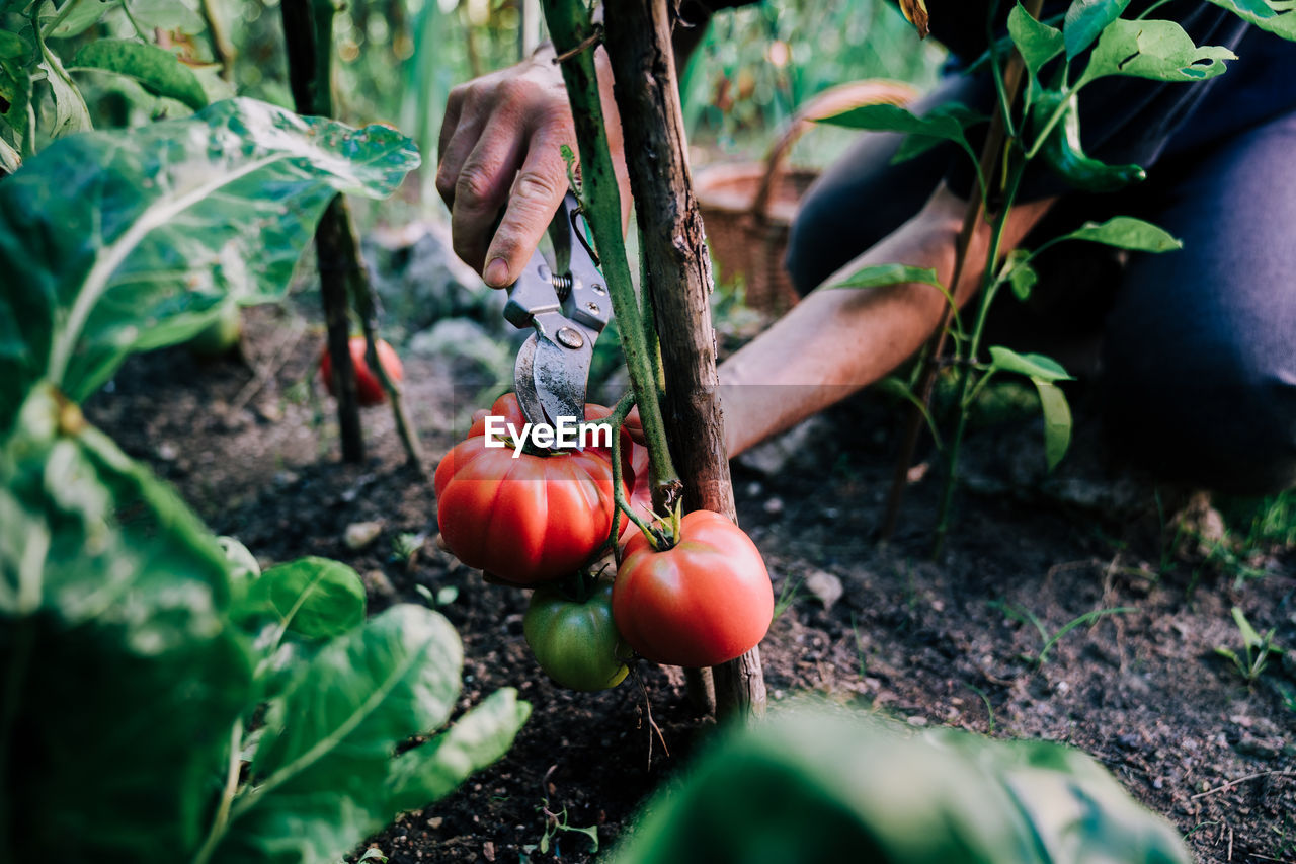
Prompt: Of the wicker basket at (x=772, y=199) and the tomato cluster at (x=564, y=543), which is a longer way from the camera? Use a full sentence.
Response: From the camera's viewpoint, the farther of the wicker basket at (x=772, y=199) and the tomato cluster at (x=564, y=543) is the wicker basket.

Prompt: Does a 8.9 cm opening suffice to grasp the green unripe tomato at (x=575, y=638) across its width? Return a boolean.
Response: True

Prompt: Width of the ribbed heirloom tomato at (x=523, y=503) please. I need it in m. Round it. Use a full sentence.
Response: For the ribbed heirloom tomato at (x=523, y=503), the width is 0.09 m.

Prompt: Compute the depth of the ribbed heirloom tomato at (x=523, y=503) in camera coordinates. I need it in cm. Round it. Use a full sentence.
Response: From the viewpoint of this photo, the ribbed heirloom tomato at (x=523, y=503) is 46 cm away.

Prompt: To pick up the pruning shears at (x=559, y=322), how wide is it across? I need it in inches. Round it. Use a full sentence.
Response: The real-world width of the pruning shears at (x=559, y=322) is close to 2 in.

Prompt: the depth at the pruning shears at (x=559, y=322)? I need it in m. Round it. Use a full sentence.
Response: The pruning shears at (x=559, y=322) is at a depth of 0.51 m.

